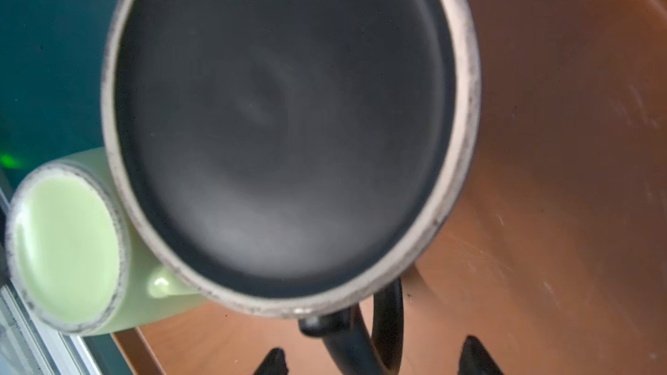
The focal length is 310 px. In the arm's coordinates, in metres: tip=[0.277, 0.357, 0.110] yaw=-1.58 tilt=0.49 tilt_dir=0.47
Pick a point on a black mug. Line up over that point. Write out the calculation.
Black mug: at (290, 65)
Going straight down, the gripper lands at: (357, 366)
Gap right in the picture ≈ -0.012 m
Gap up in the picture ≈ 0.078 m
Picture right, in the arm's axes = (cos(yaw), sin(yaw)) = (cos(-1.58), sin(-1.58)) = (-0.009, -1.000)
Picture up, in the arm's axes = (-sin(yaw), cos(yaw)) = (1.000, -0.009)
Move = gap right × picture right + gap up × picture up = -0.012 × (-0.009, -1.000) + 0.078 × (1.000, -0.009) = (0.078, 0.011) m
New position = tip + move = (0.277, 0.357) + (0.078, 0.011) = (0.355, 0.368) m
Distance to move = √(0.078² + 0.011²) = 0.079 m
Lined up already (within 0.02 m)? 0.079 ≥ 0.02, so no
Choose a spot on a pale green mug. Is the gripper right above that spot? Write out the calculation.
Pale green mug: at (94, 284)
Going straight down, the gripper lands at: (357, 366)
Gap right in the picture ≈ -0.093 m
Gap up in the picture ≈ 0.017 m
Picture right, in the arm's axes = (cos(yaw), sin(yaw)) = (cos(-1.58), sin(-1.58)) = (-0.009, -1.000)
Picture up, in the arm's axes = (-sin(yaw), cos(yaw)) = (1.000, -0.009)
Move = gap right × picture right + gap up × picture up = -0.093 × (-0.009, -1.000) + 0.017 × (1.000, -0.009) = (0.018, 0.093) m
New position = tip + move = (0.277, 0.357) + (0.018, 0.093) = (0.295, 0.450) m
Distance to move = √(0.018² + 0.093²) = 0.095 m
Lined up (within 0.02 m)? 0.095 ≥ 0.02, so no
